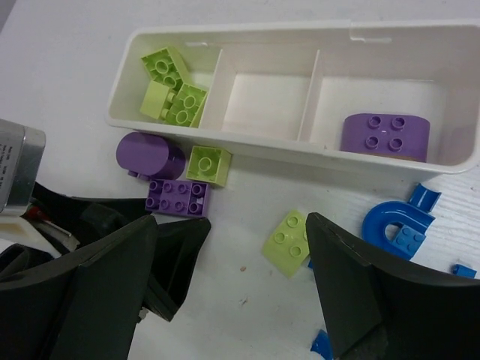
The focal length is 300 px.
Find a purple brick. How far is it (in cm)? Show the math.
Position in the image: (385, 135)
Edges: (342, 128), (428, 140)
Span in the image = sqrt((428 - 342)^2 + (140 - 128)^2) = 87 px
Actual span ≈ 6.3 cm
Depth = focal length * actual span / span in the image = 300 * 6.3 / 87 = 21.7 cm
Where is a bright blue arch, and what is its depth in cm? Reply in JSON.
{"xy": [395, 225], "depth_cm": 22.2}
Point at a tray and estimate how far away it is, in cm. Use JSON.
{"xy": [225, 142], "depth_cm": 24.0}
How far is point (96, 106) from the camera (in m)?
0.362
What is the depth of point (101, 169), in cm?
33.9
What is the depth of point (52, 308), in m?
0.068
